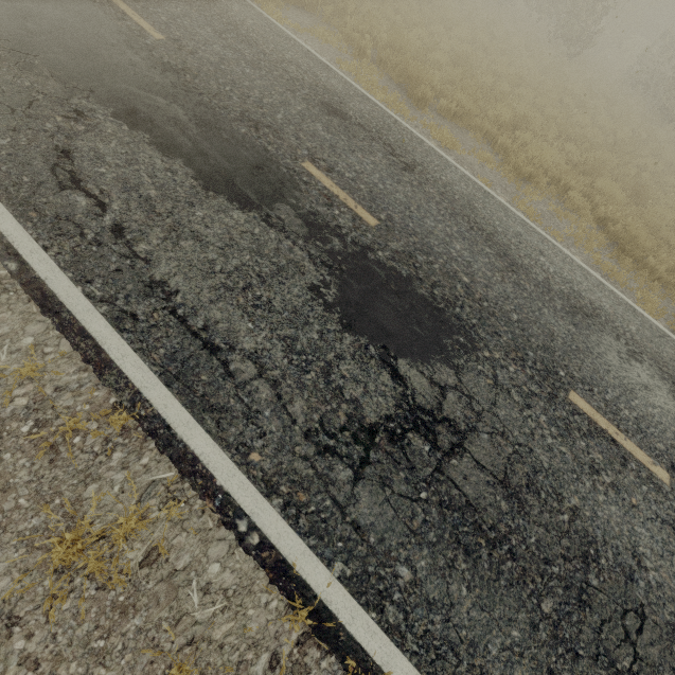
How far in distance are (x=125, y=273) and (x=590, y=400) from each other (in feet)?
19.0

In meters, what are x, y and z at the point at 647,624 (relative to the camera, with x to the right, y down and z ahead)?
(2.91, 2.69, 3.17)

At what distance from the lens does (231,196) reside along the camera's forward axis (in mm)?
4345

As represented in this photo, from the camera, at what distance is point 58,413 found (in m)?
2.67

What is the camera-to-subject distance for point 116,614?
2275 millimetres

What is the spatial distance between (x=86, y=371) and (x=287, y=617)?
256 centimetres

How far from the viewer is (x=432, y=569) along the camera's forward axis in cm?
286

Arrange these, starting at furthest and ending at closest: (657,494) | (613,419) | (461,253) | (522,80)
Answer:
(522,80)
(461,253)
(613,419)
(657,494)

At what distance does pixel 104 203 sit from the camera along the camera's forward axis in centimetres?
372

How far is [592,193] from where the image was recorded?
9.04 metres

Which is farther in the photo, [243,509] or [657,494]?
[657,494]

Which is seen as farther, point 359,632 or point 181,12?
point 181,12

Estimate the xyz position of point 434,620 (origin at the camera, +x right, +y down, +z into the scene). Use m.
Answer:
(0.77, 2.25, 2.69)

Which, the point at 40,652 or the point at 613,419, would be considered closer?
the point at 40,652

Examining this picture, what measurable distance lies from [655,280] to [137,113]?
34.6 feet

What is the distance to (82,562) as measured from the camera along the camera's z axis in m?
2.36

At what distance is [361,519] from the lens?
290 centimetres

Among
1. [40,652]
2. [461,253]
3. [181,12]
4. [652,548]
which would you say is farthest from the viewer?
[181,12]

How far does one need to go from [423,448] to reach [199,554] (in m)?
2.14

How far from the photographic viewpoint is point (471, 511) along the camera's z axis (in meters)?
3.21

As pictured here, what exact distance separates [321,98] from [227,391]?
631 cm

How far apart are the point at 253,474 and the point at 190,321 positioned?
1.58m

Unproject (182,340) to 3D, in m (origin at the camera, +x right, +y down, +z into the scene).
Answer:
(-1.47, 0.03, 3.22)
